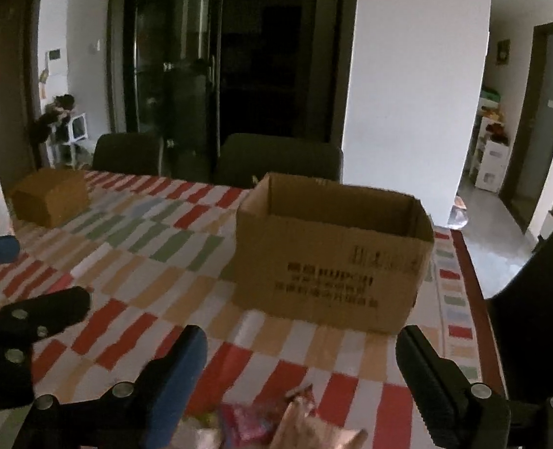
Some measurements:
The point at (520, 173) is at a depth of 2.54 m.
The depth of the point at (188, 212) is 0.67 m.
The distance between the lens and the point at (91, 101) is 1.78 m.
As the crow flies, the point at (222, 79) to the point at (520, 173) is 3.17 m.
Of the point at (364, 48) and the point at (222, 79), the one with the larger depth is the point at (222, 79).
The camera is separated from the point at (539, 179) by 2.07 m.
